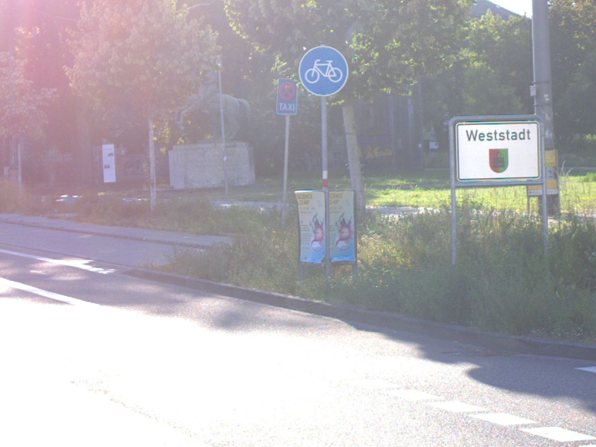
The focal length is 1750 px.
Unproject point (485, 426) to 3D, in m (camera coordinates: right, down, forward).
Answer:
(1.14, 1.23, 10.66)

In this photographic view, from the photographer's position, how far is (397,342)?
16.2 meters

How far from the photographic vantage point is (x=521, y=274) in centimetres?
1749

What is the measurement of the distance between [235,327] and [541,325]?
151 inches

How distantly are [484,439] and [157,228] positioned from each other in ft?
99.2

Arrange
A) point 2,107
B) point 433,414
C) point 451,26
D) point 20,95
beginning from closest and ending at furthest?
point 433,414 → point 451,26 → point 20,95 → point 2,107

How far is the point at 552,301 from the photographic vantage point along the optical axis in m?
15.2

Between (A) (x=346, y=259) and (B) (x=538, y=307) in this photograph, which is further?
(A) (x=346, y=259)

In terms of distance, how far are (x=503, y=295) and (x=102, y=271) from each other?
42.9 ft

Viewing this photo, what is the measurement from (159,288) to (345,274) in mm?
4330

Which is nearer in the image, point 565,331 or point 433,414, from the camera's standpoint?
point 433,414

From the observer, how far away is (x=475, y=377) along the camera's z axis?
43.8ft

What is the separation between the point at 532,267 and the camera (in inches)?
694

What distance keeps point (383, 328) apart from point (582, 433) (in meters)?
7.26

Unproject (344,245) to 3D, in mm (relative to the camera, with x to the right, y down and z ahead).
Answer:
(549, 257, 20689)

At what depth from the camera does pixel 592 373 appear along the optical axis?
13.5 metres

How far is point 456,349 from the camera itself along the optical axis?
15.6 meters

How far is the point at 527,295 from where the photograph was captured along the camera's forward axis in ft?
50.4

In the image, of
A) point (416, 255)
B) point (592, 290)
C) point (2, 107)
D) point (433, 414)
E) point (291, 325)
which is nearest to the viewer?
point (433, 414)

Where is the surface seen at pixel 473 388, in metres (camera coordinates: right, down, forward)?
(1.27, 1.19, 12.68)

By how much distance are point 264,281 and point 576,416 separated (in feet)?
37.3

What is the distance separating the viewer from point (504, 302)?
51.1 feet

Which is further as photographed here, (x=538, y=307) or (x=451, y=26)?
(x=451, y=26)
